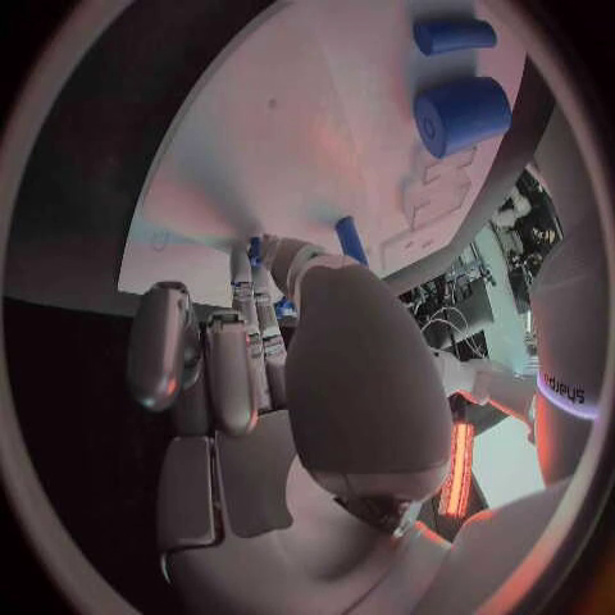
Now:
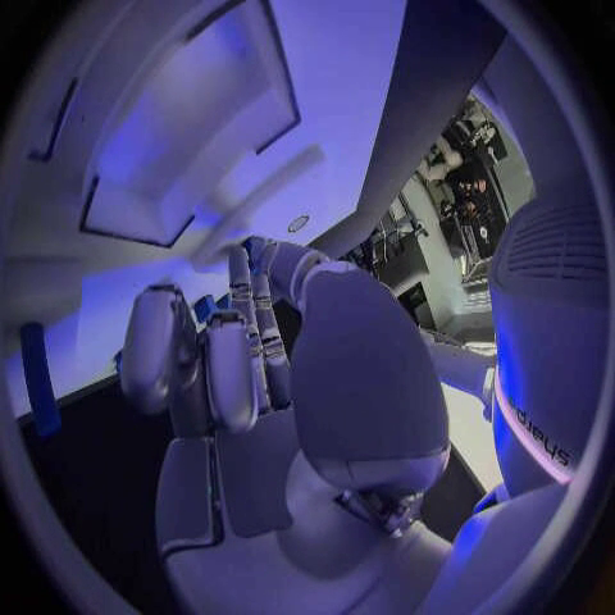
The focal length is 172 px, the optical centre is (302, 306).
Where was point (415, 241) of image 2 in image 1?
[483, 288]
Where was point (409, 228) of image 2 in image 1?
[477, 274]
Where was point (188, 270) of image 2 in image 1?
[378, 250]
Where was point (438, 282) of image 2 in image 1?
[502, 334]
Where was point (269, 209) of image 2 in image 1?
[423, 232]
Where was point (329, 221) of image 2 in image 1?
[434, 248]
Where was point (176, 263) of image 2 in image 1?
[381, 242]
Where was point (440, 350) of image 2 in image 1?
[497, 376]
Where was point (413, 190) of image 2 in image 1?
[484, 236]
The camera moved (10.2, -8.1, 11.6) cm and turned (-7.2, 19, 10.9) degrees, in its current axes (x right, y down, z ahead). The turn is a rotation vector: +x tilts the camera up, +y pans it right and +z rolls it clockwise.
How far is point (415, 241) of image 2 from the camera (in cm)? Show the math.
Match in image 1: (483, 288)
Lens distortion: too large to triangulate
Estimated depth ≈ 128.1 cm
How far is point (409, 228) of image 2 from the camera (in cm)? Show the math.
Match in image 1: (477, 274)
Lens distortion: too large to triangulate
Estimated depth ≈ 135.5 cm
